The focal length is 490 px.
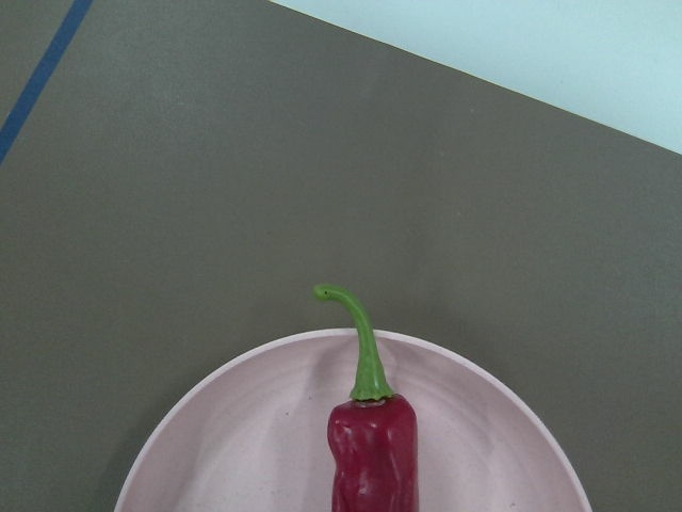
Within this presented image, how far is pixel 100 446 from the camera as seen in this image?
238mm

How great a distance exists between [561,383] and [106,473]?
219 mm

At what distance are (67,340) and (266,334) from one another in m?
0.10

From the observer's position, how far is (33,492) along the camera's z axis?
236 mm

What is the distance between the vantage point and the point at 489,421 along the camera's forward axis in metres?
0.21

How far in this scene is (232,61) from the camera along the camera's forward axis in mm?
268

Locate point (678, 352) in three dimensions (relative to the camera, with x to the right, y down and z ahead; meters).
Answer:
(0.157, 0.044, 0.229)

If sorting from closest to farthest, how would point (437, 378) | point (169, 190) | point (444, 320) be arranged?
point (437, 378)
point (444, 320)
point (169, 190)

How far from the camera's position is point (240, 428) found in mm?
227

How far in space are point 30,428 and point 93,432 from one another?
0.03 meters

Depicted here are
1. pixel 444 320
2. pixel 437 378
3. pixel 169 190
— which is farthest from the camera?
pixel 169 190

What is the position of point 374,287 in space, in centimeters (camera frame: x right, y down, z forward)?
(1.6, 1.4, 24.2)

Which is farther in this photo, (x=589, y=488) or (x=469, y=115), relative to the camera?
(x=469, y=115)

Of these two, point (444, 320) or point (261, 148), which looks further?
point (261, 148)

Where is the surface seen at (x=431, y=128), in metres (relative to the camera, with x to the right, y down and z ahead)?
(0.046, -0.067, 0.254)

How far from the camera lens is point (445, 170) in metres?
0.25

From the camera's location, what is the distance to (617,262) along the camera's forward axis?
238mm

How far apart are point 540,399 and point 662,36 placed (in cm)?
27.6

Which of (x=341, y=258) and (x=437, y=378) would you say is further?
(x=341, y=258)

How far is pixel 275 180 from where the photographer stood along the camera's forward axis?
0.26m

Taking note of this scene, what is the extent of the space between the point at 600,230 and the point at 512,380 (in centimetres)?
8.5

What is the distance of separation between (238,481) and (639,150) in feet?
0.82

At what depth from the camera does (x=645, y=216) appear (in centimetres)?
24.0
